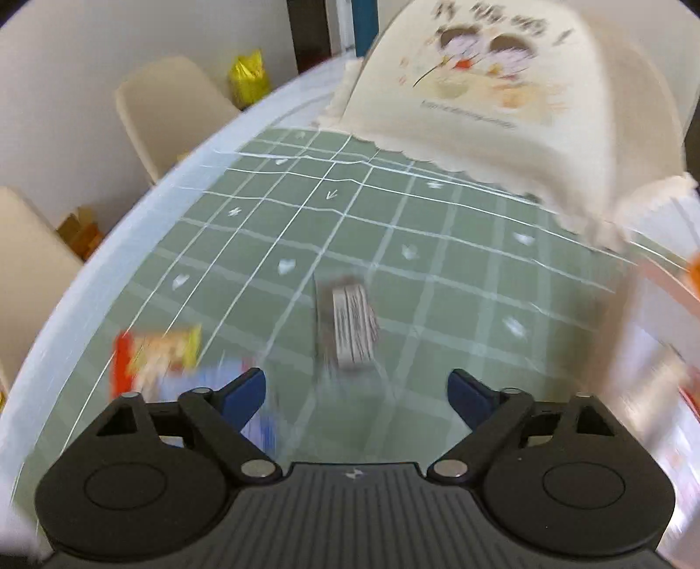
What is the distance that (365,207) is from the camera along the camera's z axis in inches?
12.57

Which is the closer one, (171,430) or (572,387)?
(171,430)

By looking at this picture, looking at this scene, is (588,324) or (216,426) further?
(588,324)

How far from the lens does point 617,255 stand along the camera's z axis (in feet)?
0.851

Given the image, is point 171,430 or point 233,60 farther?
point 233,60

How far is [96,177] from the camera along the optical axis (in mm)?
1263

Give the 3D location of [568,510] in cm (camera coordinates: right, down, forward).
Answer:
(3.7, 3.8, 3.8)

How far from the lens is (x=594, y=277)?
251mm

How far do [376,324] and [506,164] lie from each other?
0.230 metres

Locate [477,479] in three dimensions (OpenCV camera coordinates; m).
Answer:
(0.024, 0.036, 0.054)

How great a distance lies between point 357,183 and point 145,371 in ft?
0.911

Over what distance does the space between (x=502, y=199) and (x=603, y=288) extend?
0.467ft

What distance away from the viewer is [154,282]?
28.7cm

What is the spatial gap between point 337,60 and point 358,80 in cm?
42.2

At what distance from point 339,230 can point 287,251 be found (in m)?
0.052

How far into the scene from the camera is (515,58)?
26.2cm

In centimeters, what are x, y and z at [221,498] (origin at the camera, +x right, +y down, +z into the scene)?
(-2.4, 3.6, 4.6)

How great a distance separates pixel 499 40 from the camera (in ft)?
0.865

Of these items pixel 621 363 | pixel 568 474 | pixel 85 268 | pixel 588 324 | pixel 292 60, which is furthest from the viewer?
pixel 292 60

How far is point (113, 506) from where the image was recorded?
3.6cm

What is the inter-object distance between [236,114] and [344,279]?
1.132 meters

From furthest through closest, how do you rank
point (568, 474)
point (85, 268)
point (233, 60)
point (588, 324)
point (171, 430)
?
1. point (233, 60)
2. point (85, 268)
3. point (588, 324)
4. point (171, 430)
5. point (568, 474)

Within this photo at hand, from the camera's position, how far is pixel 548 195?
29.3 cm
